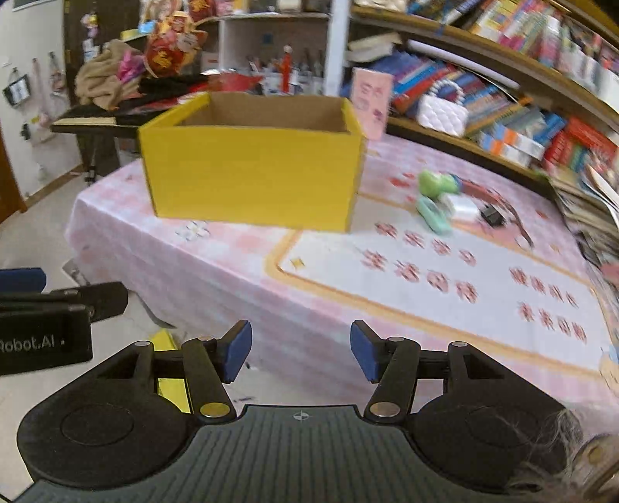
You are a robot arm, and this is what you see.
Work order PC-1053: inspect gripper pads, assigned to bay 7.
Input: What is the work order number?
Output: PC-1053
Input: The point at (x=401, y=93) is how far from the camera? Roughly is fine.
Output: ~0.65 meters.
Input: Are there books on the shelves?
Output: Yes, many books
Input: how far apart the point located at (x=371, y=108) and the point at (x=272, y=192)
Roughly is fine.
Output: ~0.40 meters.
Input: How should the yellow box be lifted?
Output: With a grip on its sides
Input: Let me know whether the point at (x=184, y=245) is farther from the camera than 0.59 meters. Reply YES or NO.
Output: NO.
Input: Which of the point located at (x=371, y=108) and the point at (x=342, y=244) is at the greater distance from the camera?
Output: The point located at (x=371, y=108).
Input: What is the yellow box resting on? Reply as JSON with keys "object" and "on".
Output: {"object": "yellow box", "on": "table with a pink checked cloth"}
